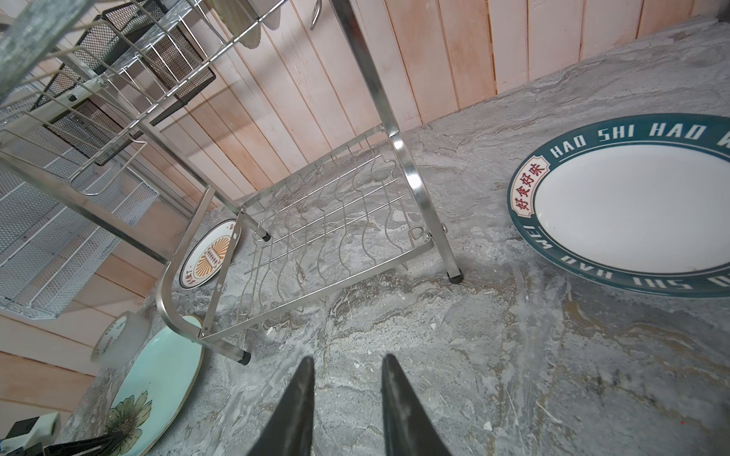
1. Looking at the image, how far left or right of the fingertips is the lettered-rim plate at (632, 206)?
27.6 centimetres to the right
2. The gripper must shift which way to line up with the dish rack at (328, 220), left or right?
Left
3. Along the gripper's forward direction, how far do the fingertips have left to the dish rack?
Around 36.1 centimetres
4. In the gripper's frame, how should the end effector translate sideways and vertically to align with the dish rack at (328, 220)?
3.0 centimetres to the left, 11.9 centimetres down
